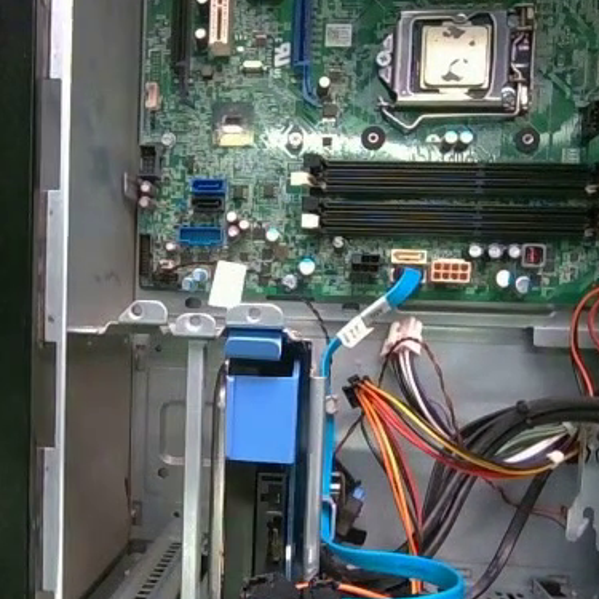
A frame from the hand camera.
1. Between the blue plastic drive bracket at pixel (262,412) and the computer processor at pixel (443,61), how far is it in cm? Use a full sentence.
The estimated distance from the blue plastic drive bracket at pixel (262,412) to the computer processor at pixel (443,61) is 22.7 cm.
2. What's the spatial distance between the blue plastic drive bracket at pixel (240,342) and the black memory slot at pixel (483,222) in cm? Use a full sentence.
The Euclidean distance from the blue plastic drive bracket at pixel (240,342) to the black memory slot at pixel (483,222) measures 18.7 cm.
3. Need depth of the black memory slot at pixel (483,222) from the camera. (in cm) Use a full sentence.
The camera sees the black memory slot at pixel (483,222) at a depth of 31.5 cm.
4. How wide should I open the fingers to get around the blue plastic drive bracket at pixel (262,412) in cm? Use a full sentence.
The width of the blue plastic drive bracket at pixel (262,412) is 2.2 cm.
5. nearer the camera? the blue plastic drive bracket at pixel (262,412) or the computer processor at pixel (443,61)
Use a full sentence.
Between the blue plastic drive bracket at pixel (262,412) and the computer processor at pixel (443,61), the one more in the foreground is the blue plastic drive bracket.
